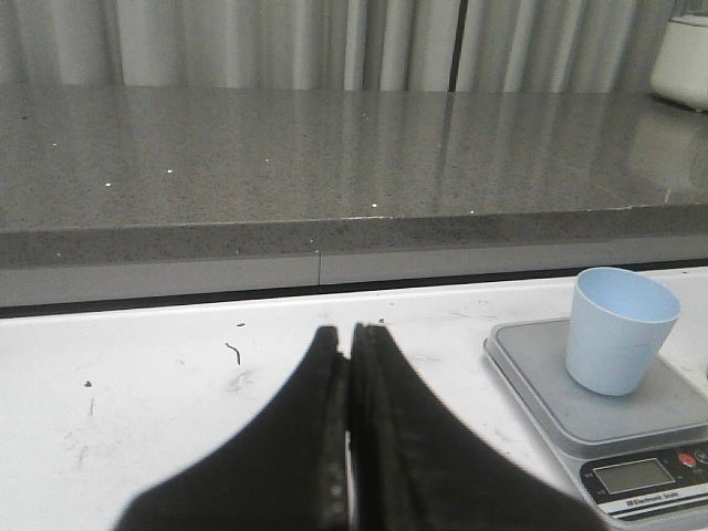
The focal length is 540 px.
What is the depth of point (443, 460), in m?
0.070
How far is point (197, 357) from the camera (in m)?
0.514
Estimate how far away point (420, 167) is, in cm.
73.9
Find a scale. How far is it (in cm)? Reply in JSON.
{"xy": [633, 450], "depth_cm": 41.1}
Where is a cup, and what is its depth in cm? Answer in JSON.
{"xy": [647, 310], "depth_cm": 43.4}
